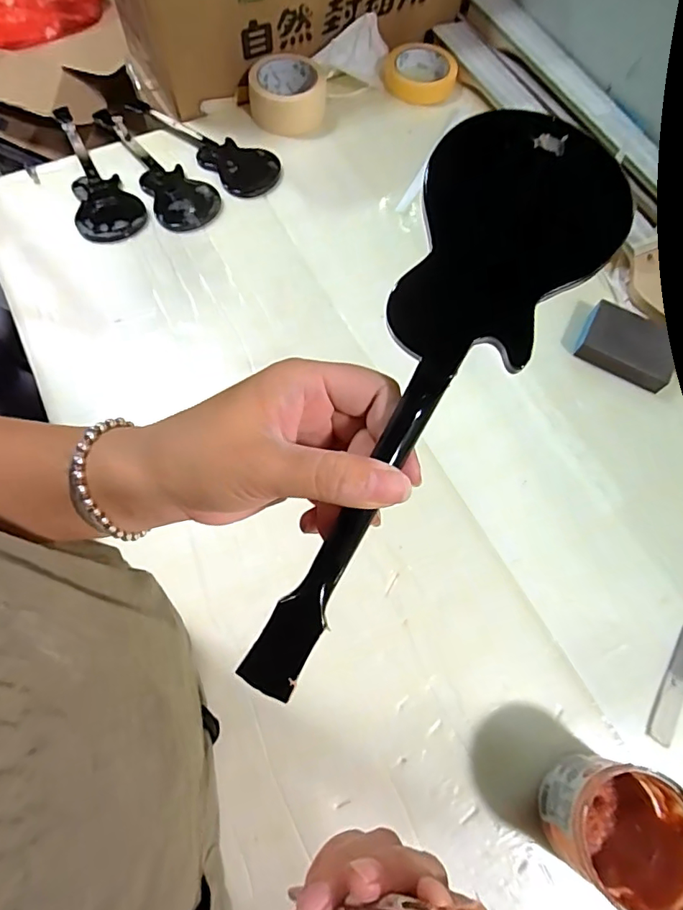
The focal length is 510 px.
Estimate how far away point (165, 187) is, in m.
0.641
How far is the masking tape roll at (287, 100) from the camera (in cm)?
69.2
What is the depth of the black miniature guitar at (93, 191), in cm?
64.4
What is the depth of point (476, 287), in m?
0.191
